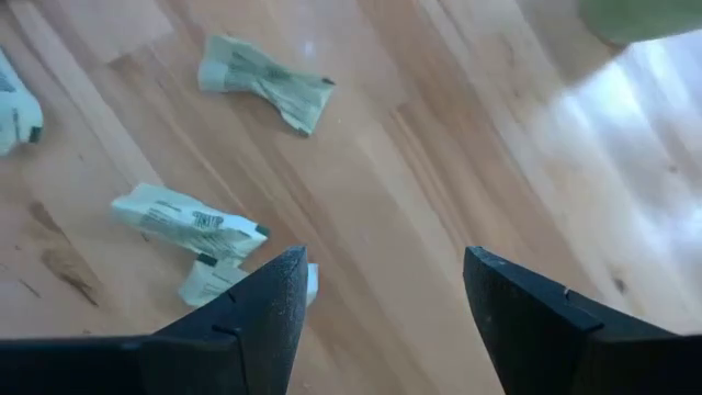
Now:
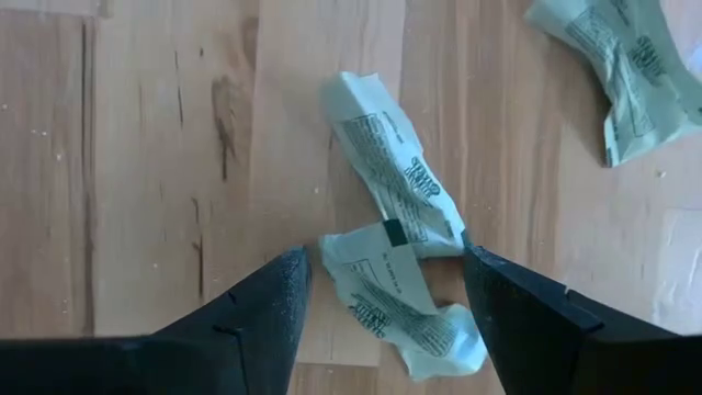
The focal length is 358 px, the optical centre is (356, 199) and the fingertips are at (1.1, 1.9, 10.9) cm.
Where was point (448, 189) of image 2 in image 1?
[230, 210]
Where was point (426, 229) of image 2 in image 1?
[231, 243]
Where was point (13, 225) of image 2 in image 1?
out of view
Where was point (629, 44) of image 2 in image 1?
[261, 73]
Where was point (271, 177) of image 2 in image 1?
[123, 281]
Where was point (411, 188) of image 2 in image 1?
[203, 229]
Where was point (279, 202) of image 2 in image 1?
[139, 291]
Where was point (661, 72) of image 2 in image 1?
[288, 76]
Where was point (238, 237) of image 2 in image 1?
[131, 328]
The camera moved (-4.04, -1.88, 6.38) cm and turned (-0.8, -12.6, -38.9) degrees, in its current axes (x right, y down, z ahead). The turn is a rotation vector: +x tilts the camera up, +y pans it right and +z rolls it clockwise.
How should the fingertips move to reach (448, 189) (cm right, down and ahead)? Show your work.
Same point in image 1: (230, 210)
Lens distortion: small
With the camera's turn undone = (230, 210) rotated by (0.8, 12.6, 38.9) degrees = (329, 152)
Shift in x = 329 - 448 = -119 px
Pixels from centre = 329 - 356 = -27 px
Depth = (focal length × move right - pixels from centre × move ahead) / shift = (358 × (-4.04) - (-27) × 6.38) / (-119) = (-1446.32 - (-172.26)) / (-119) = -1274.06 / (-119) = 10.7 cm
Right of the camera = (x - centre x) × depth / focal length = (448 - 356) × 10.7 / 358 = 2.7 cm
Down from the camera = (y - centre y) × depth / focal length = (189 - 199) × 10.7 / 358 = -0.3 cm
From the fingertips = (right, down, depth) - fingertips = (2.7, -0.3, 10.7) - (1.1, 1.9, 10.9) = (1.6, -2.2, -0.2) cm
Would closing now pinch that exact spot? no
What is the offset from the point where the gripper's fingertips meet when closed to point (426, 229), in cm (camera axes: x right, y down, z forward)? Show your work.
Same point in image 1: (231, 243)
Lens distortion: small
With the camera's turn undone = (231, 243) rotated by (0.8, 12.6, 38.9) degrees = (311, 177)
Shift in x = 311 - 426 = -115 px
Pixels from centre = 311 - 356 = -45 px
Depth = (focal length × move right - pixels from centre × move ahead) / shift = (358 × (-4.04) - (-45) × 6.38) / (-115) = (-1446.32 - (-287.1)) / (-115) = -1159.22 / (-115) = 10.1 cm
Right of the camera = (x - centre x) × depth / focal length = (426 - 356) × 10.1 / 358 = 2.0 cm
Down from the camera = (y - centre y) × depth / focal length = (229 - 199) × 10.1 / 358 = 0.8 cm
From the fingertips = (right, down, depth) - fingertips = (2.0, 0.8, 10.1) - (1.1, 1.9, 10.9) = (0.9, -1.1, -0.8) cm
Would closing now pinch that exact spot? maybe
